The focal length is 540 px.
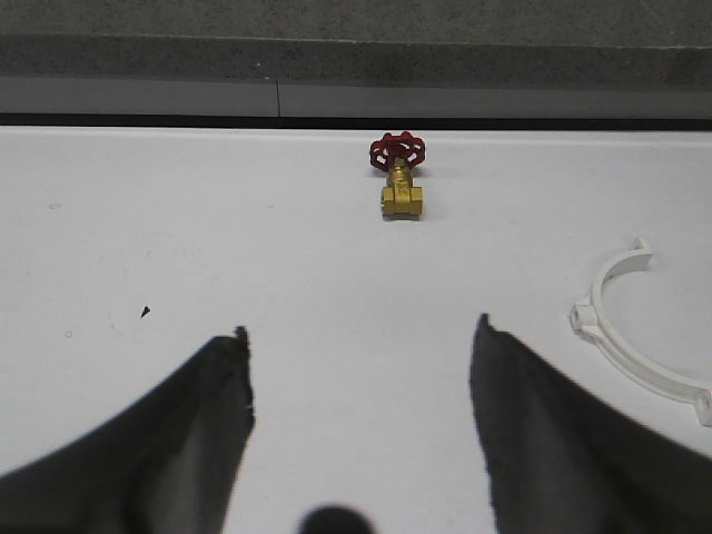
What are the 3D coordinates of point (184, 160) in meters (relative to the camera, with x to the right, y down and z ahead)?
(-0.165, -0.078, 0.523)

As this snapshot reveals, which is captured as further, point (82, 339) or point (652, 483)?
point (82, 339)

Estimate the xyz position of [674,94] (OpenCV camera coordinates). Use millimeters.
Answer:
(319, -149, 552)

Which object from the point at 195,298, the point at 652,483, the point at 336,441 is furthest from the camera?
the point at 195,298

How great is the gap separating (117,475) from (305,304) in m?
0.345

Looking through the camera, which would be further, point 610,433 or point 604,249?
point 604,249

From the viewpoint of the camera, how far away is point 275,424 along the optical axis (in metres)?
0.345

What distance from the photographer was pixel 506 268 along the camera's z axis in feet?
1.444

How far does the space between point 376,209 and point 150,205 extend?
0.198 m

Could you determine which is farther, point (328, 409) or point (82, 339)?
point (82, 339)

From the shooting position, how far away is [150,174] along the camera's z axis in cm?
50.7

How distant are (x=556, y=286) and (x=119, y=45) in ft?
1.406

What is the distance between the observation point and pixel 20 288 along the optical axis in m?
0.412

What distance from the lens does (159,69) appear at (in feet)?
1.677

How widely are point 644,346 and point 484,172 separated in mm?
208

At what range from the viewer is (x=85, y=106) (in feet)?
1.801

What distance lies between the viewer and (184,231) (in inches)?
18.03

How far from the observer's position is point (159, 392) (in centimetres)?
9.0

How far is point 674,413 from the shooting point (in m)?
0.357

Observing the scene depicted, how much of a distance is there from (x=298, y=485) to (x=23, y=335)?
0.728ft

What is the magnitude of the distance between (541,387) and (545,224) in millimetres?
412

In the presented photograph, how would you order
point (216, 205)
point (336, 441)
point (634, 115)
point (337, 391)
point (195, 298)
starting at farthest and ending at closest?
point (634, 115), point (216, 205), point (195, 298), point (337, 391), point (336, 441)

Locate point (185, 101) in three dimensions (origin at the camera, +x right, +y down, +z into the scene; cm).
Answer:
(-17.1, -14.0, 54.6)
